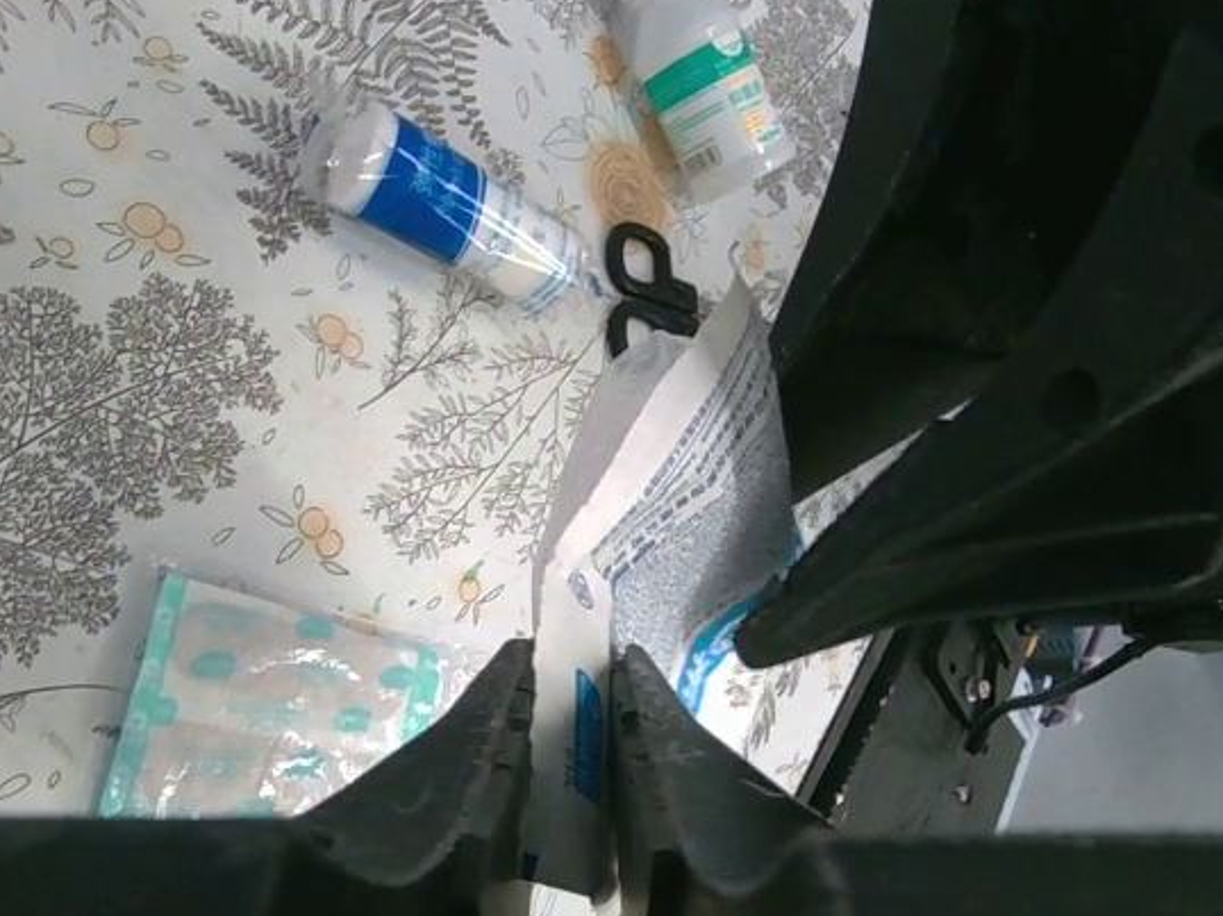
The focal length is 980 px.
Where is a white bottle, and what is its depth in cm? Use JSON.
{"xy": [685, 46], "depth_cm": 37.8}
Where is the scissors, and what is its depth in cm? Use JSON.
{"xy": [658, 301], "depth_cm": 39.7}
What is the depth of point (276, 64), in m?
0.301
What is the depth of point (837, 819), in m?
0.440
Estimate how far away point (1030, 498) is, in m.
0.149
